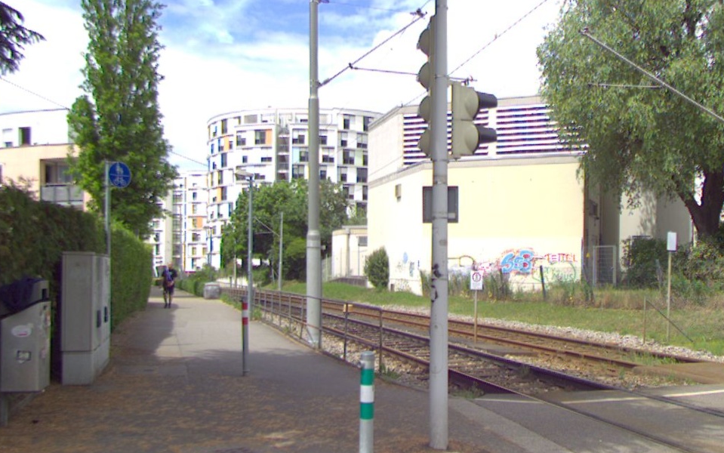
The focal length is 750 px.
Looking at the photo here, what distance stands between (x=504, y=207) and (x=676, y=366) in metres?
28.3

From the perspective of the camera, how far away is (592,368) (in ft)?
41.7

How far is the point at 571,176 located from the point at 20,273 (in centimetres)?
3413

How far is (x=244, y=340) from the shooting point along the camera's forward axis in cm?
1366

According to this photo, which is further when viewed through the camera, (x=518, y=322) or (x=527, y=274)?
(x=527, y=274)

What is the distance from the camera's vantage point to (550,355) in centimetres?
1462

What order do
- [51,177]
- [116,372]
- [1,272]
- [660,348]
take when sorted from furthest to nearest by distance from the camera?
[51,177] → [660,348] → [116,372] → [1,272]

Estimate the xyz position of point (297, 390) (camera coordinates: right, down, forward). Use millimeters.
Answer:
(-699, 1736, 8168)

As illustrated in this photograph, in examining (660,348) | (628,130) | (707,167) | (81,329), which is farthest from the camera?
(707,167)

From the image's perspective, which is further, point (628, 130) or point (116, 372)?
point (628, 130)

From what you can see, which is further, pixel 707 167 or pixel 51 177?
pixel 51 177

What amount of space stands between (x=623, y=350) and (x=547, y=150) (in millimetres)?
24470

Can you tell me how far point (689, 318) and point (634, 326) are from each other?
4.81 feet

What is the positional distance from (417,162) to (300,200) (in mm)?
35258

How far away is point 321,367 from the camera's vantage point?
397 inches

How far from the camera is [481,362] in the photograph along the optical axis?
45.2 ft

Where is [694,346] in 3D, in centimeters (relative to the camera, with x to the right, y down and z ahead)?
(741, 255, 1626)

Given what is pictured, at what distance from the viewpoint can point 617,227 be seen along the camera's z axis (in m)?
42.8

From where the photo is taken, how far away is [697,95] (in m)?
30.1

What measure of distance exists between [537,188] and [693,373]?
28487 mm

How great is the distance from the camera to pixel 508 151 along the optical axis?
1708 inches

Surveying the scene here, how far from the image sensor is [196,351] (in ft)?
37.6

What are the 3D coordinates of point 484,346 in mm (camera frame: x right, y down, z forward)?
(2652, 2488, 15934)
